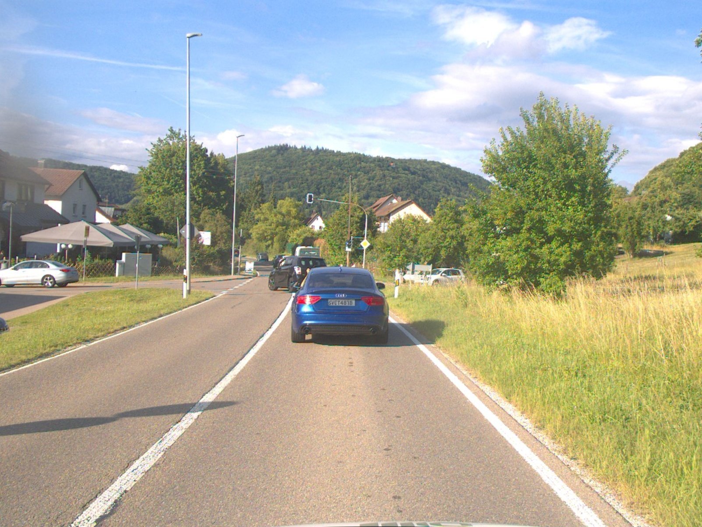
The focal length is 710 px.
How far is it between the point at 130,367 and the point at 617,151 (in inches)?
708

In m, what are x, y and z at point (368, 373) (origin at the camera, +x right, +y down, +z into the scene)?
(0.25, 1.43, 9.67)

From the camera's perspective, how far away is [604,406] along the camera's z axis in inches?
263

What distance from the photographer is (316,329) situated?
12318 millimetres

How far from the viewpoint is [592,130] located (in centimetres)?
2324

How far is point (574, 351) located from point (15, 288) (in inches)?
1415

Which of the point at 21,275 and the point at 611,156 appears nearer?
the point at 611,156

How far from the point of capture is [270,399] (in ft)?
25.7

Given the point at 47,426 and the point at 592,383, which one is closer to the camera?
the point at 47,426

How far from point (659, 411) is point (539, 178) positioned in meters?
17.6

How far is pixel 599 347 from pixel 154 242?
5394cm

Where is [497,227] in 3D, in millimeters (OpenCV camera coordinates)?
(5015, -1190, 24123)

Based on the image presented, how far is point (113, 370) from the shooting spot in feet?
32.3

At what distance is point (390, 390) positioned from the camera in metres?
8.37

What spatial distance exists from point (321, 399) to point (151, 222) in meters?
69.6

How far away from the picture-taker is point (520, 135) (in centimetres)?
2422

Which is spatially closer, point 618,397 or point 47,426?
point 47,426

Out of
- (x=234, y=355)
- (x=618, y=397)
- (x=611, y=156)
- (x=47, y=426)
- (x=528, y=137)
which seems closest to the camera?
(x=47, y=426)

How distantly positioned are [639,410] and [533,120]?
18.4 meters

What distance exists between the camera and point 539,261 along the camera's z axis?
23.6 meters

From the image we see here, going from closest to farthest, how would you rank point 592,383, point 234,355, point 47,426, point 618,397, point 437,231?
point 47,426 < point 618,397 < point 592,383 < point 234,355 < point 437,231

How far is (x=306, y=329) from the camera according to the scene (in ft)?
40.8

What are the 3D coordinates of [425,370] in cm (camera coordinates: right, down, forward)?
(107, 146, 1008)
